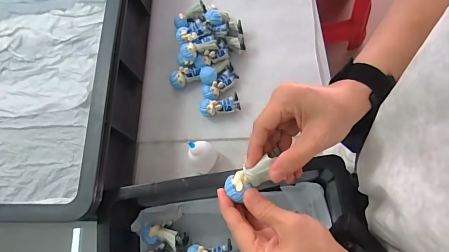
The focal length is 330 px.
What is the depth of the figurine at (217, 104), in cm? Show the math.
Edges: (199, 109), (239, 101)
Real size ~ 6.4 cm
Size in pixels = sqrt((239 - 199)**2 + (109 - 101)**2) = 41 px
Distance from the camera = focal length * real size / size in pixels = 330 * 6.4 / 41 = 51.5 cm
